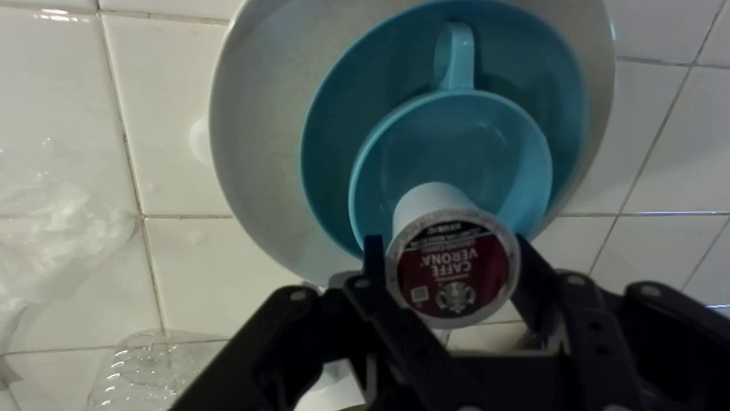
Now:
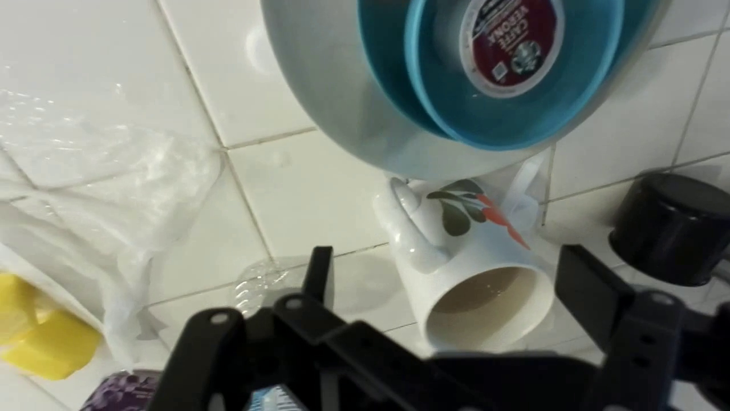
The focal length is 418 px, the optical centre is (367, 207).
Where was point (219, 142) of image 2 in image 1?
[138, 209]
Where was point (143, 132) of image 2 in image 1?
[58, 183]
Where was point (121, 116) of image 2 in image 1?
[39, 163]
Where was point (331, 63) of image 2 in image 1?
[267, 169]
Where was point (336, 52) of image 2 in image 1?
[274, 160]
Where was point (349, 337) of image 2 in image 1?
on the gripper
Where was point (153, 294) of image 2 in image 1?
[15, 344]
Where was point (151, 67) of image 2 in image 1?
[86, 128]
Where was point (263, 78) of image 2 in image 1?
[200, 163]
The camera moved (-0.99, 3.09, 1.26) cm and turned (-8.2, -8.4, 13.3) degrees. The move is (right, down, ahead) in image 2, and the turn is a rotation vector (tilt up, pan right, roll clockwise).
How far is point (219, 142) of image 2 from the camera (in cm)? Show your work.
In image 1: (138, 209)
Lens distortion: small
With the camera's turn undone = (138, 209) rotated by (8.2, 8.4, -13.3) degrees = (211, 194)
Disparity in y = 194 − 142 = 52 px
Pixels from centre = 194 − 207 = -13 px
Depth = (focal length × move down − pixels from centre × move ahead) / disparity = (418 × 3.09 − (-13) × 1.26) / 52 = (1291.62 − (-16.38)) / 52 = 1308 / 52 = 25.2 cm
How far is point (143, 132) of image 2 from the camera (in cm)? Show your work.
In image 1: (58, 183)
Lens distortion: small
With the camera's turn undone = (58, 183) rotated by (8.2, 8.4, -13.3) degrees = (138, 187)
Disparity in y = 187 − 132 = 55 px
Pixels from centre = 187 − 207 = -20 px
Depth = (focal length × move down − pixels from centre × move ahead) / disparity = (418 × 3.09 − (-20) × 1.26) / 55 = (1291.62 − (-25.2)) / 55 = 1316.82 / 55 = 23.9 cm
